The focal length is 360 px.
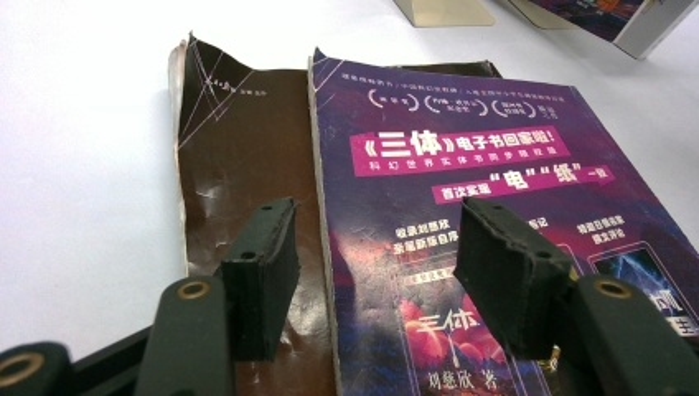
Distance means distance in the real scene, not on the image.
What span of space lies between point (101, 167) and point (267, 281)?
0.427ft

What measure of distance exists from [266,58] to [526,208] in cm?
17.2

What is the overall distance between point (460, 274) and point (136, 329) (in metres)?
0.111

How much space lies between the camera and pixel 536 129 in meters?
0.206

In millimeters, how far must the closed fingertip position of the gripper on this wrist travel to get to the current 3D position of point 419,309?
43

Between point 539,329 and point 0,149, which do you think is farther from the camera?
point 0,149

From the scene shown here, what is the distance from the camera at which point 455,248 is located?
151 millimetres

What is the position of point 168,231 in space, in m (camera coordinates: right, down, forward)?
(-0.074, 0.014, 0.146)

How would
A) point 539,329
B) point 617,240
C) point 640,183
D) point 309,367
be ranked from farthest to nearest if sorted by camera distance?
1. point 640,183
2. point 617,240
3. point 309,367
4. point 539,329

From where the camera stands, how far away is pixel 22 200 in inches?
5.58

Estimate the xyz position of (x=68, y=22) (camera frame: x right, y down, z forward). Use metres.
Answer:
(-0.163, -0.102, 0.206)

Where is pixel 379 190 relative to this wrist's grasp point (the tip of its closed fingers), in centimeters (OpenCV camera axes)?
(0.4, -1.1, 4.8)

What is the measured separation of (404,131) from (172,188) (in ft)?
0.375

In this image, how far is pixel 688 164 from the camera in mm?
247

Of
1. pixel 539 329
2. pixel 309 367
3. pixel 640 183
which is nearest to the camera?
pixel 539 329

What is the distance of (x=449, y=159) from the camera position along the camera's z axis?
7.08 inches

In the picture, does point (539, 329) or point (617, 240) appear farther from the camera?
point (617, 240)

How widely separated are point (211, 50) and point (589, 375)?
0.189m

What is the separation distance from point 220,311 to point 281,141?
12.4 centimetres

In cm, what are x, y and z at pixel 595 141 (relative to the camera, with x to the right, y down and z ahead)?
(14.6, -3.4, 21.1)

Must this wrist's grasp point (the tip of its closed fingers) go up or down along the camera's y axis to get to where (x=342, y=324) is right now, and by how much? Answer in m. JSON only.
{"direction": "down", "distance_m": 0.037}

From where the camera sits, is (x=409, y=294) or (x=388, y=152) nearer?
(x=409, y=294)

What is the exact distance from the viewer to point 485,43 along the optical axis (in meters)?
0.287

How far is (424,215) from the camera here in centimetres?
15.8

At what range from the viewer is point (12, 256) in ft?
0.424

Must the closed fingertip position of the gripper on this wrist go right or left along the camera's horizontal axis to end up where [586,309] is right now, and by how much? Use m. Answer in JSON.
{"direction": "right", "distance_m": 0.030}

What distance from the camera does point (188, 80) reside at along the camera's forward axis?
0.164 metres
